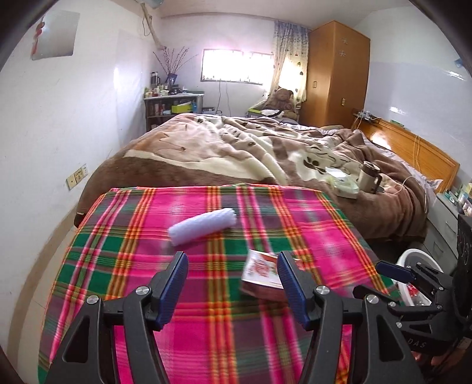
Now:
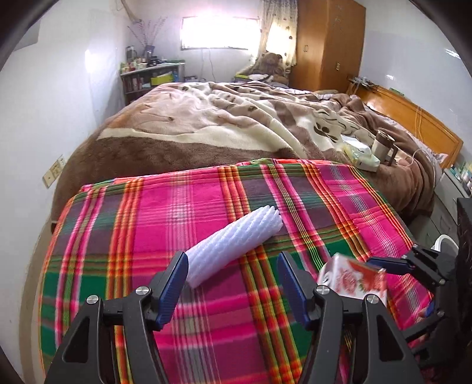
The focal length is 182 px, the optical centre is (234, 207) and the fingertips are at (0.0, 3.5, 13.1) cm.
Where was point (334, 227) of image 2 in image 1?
[280, 229]
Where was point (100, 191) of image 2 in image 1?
[125, 193]
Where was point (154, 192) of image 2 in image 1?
[162, 197]
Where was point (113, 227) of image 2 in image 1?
[127, 226]
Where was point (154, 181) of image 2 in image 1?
[163, 190]
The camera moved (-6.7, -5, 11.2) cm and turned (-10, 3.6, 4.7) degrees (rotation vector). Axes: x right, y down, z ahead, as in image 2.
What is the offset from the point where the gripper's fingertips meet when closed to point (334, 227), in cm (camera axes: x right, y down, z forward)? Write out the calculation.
Match in image 1: (280, 229)
Lens distortion: too large to triangulate
Estimated depth ≈ 21.2 cm
Right of the camera ≈ 13.1 cm
Down from the camera ≈ 2.5 cm
From the fingertips = (right, down, depth) − fingertips = (13.1, 2.5, 21.2) − (0.0, 3.5, 13.1) = (13.1, -1.0, 8.1) cm
Would closing now pinch that exact spot? no
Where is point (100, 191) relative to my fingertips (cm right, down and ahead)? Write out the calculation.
Match in image 1: (125, 193)
Lens distortion: noticeable, but triangulation still works here
With the camera's turn undone = (125, 193) rotated by (10, -3.6, -4.7) degrees = (104, 169)
Shift in y = 169 − 191 = -22 px
Pixels from centre = 169 − 207 = -38 px
Depth = (focal length × move down − pixels from centre × move ahead) ÷ shift = (182 × (-5) − (-38) × 11.2) ÷ (-22) = (-910 − (-425.6)) ÷ (-22) = -484.4 ÷ (-22) = 22.0 cm
Right of the camera ≈ -20.2 cm
Down from the camera ≈ -2.5 cm
From the fingertips = (right, down, depth) − fingertips = (-20.2, -2.5, 22.0) − (0.0, 3.5, 13.1) = (-20.2, -6.0, 8.9) cm
Would closing now pinch that exact spot? no
